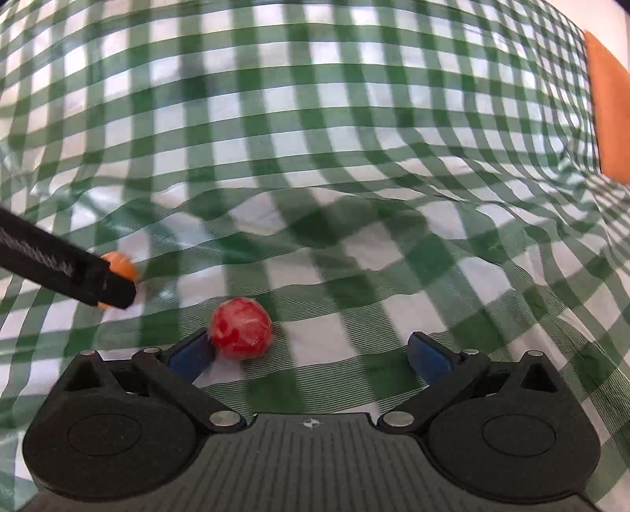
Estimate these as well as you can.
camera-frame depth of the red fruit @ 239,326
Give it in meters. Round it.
roughly 0.12 meters
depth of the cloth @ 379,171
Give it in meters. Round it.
roughly 0.28 meters
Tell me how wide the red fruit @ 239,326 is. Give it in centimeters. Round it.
roughly 3 centimeters
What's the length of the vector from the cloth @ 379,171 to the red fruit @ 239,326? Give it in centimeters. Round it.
roughly 22 centimeters
